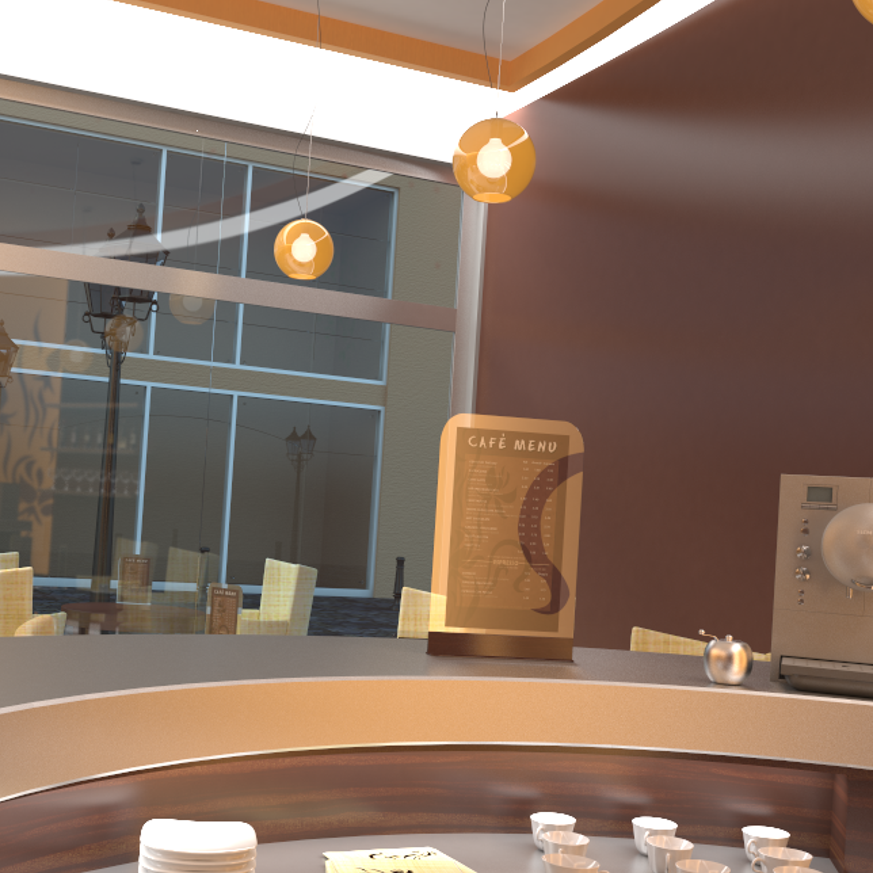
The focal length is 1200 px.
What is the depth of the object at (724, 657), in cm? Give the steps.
Opposite edges: (727, 635), (727, 685)
True size ≈ 8.0 cm
Size in pixels = 685 − 635 = 50 px
Depth = focal length × true size ÷ size in pixels = 1200 × 8.0 ÷ 50 = 192.0 cm
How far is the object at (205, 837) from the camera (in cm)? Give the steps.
Opposite edges: (140, 837), (256, 843)
True size ≈ 15.4 cm
Size in pixels = √((256 − 140)² + (843 − 837)²) = 116 px
Depth = focal length × true size ÷ size in pixels = 1200 × 15.4 ÷ 116 = 159.3 cm
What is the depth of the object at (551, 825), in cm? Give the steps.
Opposite edges: (530, 824), (575, 824)
True size ≈ 7.1 cm
Size in pixels = 575 − 530 = 45 px
Depth = focal length × true size ÷ size in pixels = 1200 × 7.1 ÷ 45 = 189.3 cm
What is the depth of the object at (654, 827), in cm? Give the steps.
Opposite edges: (632, 828), (677, 828)
True size ≈ 7.1 cm
Size in pixels = 677 − 632 = 45 px
Depth = focal length × true size ÷ size in pixels = 1200 × 7.1 ÷ 45 = 189.3 cm
